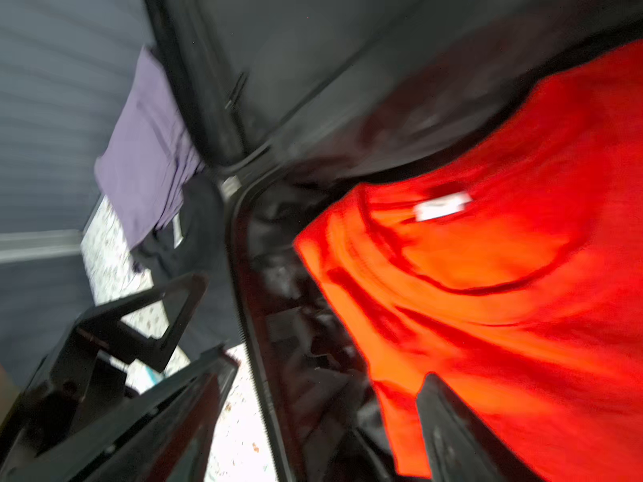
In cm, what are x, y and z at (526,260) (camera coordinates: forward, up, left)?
(16.2, -1.0, -12.1)

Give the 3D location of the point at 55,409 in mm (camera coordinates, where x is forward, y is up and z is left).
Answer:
(136, -79, 133)

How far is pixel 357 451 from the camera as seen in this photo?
0.793 ft

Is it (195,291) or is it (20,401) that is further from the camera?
(195,291)

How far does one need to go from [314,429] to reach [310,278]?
117 mm

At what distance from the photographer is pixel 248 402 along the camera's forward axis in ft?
1.379

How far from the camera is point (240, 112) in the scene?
0.240 m

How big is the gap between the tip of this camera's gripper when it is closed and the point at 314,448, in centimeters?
16.8

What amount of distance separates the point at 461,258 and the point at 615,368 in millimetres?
89

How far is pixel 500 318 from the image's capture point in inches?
6.82

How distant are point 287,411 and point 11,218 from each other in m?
0.890

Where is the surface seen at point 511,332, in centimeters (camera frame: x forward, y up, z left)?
(17.2, -5.4, -11.9)

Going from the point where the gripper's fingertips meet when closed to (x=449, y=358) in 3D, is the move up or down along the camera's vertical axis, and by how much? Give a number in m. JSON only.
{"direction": "down", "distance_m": 0.028}

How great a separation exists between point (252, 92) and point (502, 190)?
0.672 feet

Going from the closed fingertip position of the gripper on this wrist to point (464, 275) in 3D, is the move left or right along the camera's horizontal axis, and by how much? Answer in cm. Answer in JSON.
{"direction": "right", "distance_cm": 9.8}

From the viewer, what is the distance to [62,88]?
1.499 feet

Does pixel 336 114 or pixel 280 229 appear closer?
pixel 336 114

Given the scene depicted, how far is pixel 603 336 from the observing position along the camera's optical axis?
0.484ft

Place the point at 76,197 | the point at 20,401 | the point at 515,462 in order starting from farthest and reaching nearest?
1. the point at 76,197
2. the point at 20,401
3. the point at 515,462

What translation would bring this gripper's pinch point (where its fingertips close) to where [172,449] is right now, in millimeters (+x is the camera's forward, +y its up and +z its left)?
(-32, 3, 33)

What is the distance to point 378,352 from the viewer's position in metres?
0.217

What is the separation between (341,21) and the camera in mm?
184

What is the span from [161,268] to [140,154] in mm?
204

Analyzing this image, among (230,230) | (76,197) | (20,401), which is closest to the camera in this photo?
(20,401)

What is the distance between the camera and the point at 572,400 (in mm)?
157

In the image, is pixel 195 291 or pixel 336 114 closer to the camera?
pixel 336 114

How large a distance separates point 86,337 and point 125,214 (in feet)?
1.529
